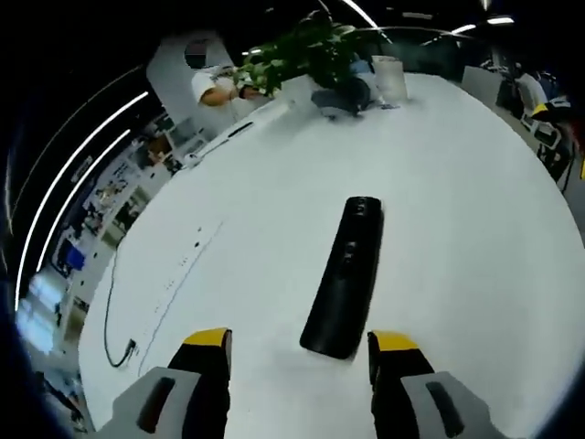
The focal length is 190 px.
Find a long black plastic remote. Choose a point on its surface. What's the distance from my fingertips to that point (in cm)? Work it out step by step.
Where the fingertips would meet: pixel (298, 308), depth ≈ 12.4 cm
Long black plastic remote: pixel (345, 275), depth ≈ 14.7 cm
Ahead = object depth - fingertip depth = 14.7 - 12.4 = 2.3 cm
Right of the fingertips ≈ 3.6 cm
Down from the fingertips ≈ -1.8 cm
Total distance = √(ahead² + right² + down²) = √(2.3² + 3.6² + (-1.8)²) = 4.6 cm
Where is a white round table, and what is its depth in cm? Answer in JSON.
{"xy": [457, 183], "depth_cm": 17.5}
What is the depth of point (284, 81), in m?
0.405
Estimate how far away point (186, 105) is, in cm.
200.3
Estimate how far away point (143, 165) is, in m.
1.642
